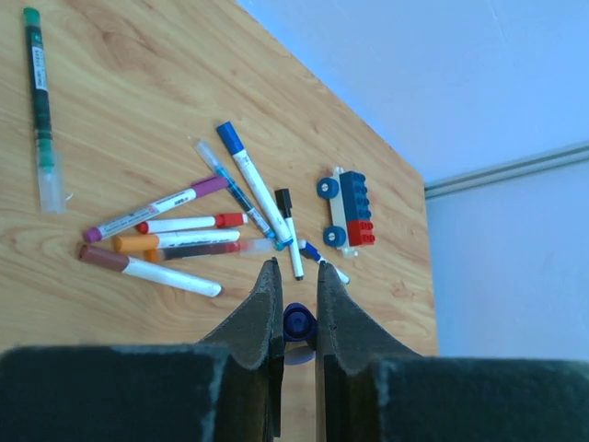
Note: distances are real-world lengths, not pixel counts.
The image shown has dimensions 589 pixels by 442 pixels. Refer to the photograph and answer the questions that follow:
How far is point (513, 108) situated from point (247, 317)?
27.41 inches

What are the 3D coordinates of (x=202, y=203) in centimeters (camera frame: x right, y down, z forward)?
(-8.3, -1.5, 36.6)

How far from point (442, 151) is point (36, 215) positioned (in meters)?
0.70

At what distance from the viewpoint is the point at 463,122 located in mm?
683

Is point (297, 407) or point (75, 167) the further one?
point (297, 407)

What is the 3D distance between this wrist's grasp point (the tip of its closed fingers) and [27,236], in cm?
19.8

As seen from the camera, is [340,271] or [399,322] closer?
[340,271]

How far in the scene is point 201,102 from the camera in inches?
15.38

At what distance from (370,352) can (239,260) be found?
0.32m

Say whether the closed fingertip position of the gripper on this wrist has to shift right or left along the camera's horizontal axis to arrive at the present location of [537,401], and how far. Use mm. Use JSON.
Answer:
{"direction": "right", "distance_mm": 17}

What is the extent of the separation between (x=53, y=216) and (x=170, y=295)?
4.03 inches

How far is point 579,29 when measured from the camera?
1.616 ft

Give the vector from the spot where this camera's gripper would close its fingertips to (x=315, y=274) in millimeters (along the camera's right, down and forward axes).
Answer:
(22, 46, 331)

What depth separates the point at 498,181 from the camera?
81.7cm

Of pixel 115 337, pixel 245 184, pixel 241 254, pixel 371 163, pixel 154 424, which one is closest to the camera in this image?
pixel 154 424

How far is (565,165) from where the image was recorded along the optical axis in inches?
29.56

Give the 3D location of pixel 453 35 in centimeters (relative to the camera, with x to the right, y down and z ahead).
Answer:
(20.8, -24.3, 51.3)

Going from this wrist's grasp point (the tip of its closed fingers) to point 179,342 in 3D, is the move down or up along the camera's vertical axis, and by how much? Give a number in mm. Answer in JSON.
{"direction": "down", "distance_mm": 78}

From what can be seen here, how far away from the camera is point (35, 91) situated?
0.27 m

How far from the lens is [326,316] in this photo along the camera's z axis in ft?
0.31

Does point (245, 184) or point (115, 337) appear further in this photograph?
point (245, 184)

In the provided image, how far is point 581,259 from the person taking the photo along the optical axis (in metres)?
0.69

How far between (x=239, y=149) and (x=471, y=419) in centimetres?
38.5

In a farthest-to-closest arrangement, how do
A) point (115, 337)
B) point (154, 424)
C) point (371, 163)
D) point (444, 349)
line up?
point (444, 349)
point (371, 163)
point (115, 337)
point (154, 424)

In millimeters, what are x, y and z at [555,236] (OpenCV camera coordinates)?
(490, 28, 727)

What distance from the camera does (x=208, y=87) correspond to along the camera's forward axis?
15.84 inches

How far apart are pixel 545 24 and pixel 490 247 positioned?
437 millimetres
